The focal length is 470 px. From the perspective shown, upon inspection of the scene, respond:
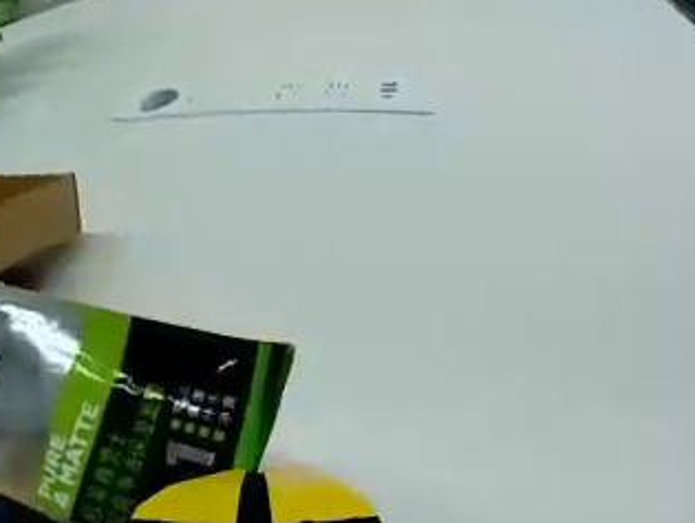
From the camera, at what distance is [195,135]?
0.344 meters

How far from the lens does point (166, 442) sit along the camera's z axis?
12.9 centimetres

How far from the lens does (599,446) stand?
0.169 meters

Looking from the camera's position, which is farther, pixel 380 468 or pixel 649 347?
pixel 649 347

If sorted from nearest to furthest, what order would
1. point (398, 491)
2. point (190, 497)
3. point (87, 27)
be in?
point (190, 497) < point (398, 491) < point (87, 27)

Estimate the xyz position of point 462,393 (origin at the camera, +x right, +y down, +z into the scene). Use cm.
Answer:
(5.1, 5.6, 19.2)

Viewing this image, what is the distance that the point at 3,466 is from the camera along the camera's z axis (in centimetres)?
11.8

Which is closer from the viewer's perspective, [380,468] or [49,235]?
[380,468]

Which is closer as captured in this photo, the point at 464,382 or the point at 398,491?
the point at 398,491

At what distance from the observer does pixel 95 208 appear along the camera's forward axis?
296 millimetres

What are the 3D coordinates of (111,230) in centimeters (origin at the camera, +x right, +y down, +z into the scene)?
(-15.4, -2.1, 27.8)

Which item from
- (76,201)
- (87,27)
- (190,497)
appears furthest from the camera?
(87,27)

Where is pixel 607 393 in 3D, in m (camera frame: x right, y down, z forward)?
(0.122, 0.058, 0.184)

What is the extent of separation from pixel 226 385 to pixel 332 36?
417mm

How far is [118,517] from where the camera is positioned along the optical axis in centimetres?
11.8

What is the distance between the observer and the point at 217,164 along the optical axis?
1.032ft

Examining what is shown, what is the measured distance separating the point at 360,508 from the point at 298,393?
11.2cm

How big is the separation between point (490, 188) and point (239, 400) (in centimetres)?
20.5

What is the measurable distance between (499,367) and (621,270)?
9.9cm

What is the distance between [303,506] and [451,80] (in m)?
0.362

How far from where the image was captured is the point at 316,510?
8.6 centimetres

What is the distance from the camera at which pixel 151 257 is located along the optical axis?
25.9cm

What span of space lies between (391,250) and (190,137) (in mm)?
196
